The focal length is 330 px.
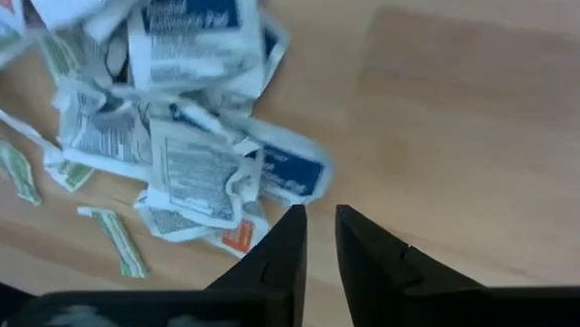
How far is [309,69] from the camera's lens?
0.391 feet

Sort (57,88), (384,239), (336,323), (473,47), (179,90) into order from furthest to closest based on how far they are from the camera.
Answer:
1. (336,323)
2. (57,88)
3. (179,90)
4. (473,47)
5. (384,239)

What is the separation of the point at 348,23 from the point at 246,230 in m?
0.099

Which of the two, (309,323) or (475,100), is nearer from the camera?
(475,100)

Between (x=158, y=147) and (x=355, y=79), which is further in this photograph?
(x=158, y=147)

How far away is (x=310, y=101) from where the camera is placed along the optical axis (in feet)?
0.411

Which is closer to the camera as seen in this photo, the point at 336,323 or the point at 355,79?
the point at 355,79

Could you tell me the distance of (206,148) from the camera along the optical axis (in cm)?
13.6

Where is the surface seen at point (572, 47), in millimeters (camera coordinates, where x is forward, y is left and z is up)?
(93, -81, 33)

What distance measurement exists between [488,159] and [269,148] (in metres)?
0.080

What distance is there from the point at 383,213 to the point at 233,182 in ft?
0.214

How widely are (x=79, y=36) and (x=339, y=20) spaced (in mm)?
99

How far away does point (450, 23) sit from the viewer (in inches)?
3.91

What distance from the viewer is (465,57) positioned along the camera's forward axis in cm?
10.3

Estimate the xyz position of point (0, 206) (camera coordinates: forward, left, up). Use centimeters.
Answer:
(22.9, 19.7, -2.9)

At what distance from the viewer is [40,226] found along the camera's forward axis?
22.8 cm

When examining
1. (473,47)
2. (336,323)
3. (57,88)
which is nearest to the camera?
(473,47)

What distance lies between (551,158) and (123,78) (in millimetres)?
162

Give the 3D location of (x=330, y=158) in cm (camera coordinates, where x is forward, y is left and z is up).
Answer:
(12.4, -1.5, 0.2)

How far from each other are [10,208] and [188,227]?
0.152m

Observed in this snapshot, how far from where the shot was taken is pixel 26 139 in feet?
0.601

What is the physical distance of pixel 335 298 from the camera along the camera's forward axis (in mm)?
180

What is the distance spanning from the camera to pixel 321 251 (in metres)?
0.165
